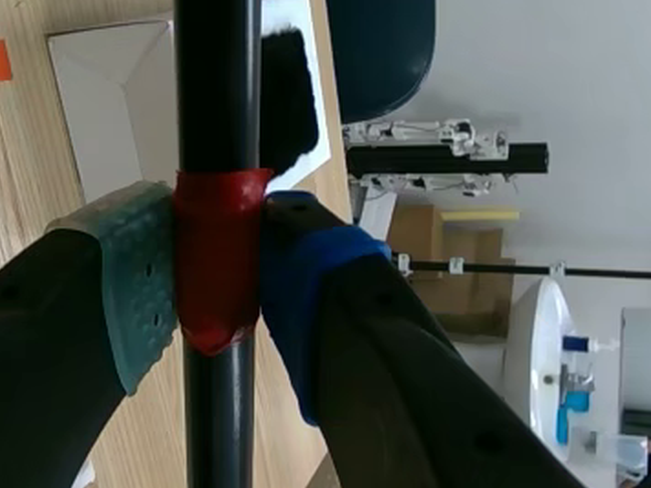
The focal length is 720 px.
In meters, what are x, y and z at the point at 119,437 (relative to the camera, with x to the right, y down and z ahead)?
(-0.121, 0.114, 0.422)

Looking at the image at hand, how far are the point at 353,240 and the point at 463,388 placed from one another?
35 mm

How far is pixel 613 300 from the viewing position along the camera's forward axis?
2.661 meters

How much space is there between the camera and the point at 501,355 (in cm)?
242.2

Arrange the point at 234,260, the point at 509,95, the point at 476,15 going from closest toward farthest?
the point at 234,260 < the point at 476,15 < the point at 509,95

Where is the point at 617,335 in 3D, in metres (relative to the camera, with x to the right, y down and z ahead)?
(1.050, 0.327, 2.662)

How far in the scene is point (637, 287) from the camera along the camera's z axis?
8.587 feet

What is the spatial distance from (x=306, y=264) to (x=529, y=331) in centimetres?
233.7

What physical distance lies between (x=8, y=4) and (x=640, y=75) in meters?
1.778

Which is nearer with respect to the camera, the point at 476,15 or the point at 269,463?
the point at 269,463

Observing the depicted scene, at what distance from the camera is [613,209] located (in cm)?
239.0

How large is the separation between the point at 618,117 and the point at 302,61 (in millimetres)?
1750

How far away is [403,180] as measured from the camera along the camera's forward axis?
2.313 m

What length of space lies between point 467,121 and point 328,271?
6.597ft

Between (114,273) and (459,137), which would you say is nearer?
(114,273)

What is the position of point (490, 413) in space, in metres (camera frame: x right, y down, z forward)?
(0.016, 0.016, 0.071)

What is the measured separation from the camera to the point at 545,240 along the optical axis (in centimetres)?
267.1

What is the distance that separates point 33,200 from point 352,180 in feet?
6.705

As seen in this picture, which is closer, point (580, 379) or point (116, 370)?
point (116, 370)

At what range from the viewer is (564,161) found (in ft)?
7.245

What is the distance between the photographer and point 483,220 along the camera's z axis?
262.2 centimetres

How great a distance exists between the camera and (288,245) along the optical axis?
0.353 ft

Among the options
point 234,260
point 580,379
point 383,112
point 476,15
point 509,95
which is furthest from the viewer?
point 580,379
